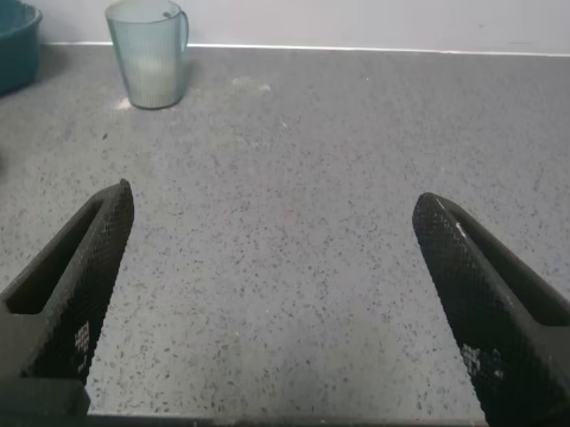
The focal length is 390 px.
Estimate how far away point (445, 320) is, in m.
0.284
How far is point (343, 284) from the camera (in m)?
0.307
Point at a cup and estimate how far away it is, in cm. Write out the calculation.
Location: (163, 78)
Opposite edges: (116, 54), (185, 54)
Apparent size = 185 - 116 = 69 px
True size ≈ 8.0 cm
Distance = focal length * true size / apparent size = 390 * 8.0 / 69 = 45.2 cm
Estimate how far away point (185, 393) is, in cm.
24.5
